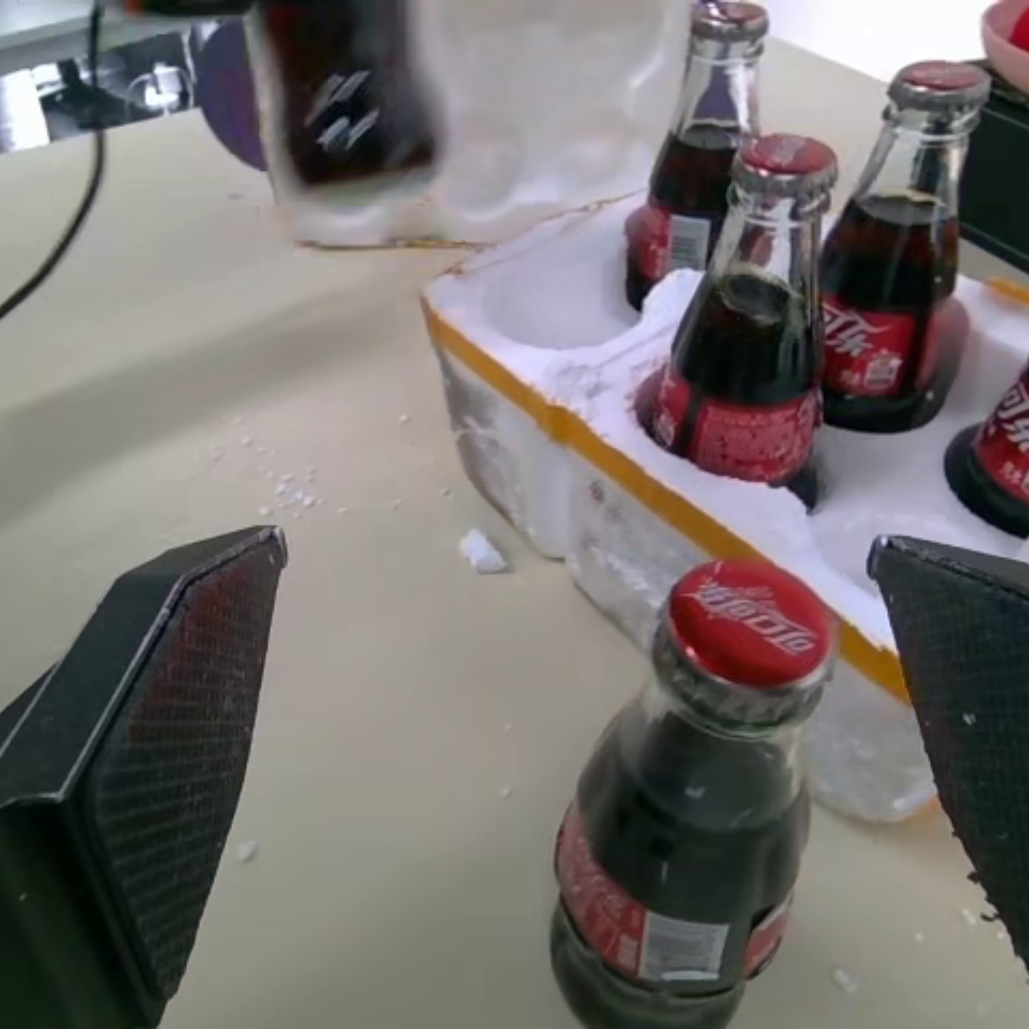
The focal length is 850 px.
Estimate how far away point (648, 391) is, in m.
0.291
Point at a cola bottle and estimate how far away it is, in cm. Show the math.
Location: (897, 326)
Edge pixels: (882, 432), (915, 65)
Size in the image = √((915 - 882)² + (432 - 65)²) = 368 px
True size ≈ 11.8 cm
Distance from the camera = focal length · true size / size in the image = 850 · 11.8 / 368 = 27.3 cm
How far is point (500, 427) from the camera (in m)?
0.326
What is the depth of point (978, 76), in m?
0.250
